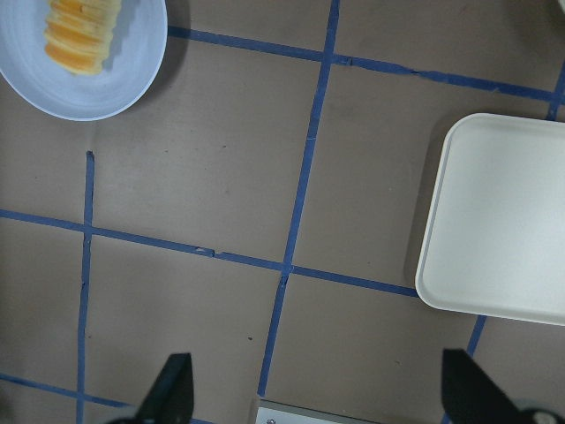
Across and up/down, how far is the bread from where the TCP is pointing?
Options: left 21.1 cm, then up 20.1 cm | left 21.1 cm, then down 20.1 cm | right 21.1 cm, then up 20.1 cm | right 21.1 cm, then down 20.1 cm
left 21.1 cm, then up 20.1 cm
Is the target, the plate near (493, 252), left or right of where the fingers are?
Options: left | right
right
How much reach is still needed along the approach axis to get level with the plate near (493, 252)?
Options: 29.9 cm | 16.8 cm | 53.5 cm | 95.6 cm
29.9 cm
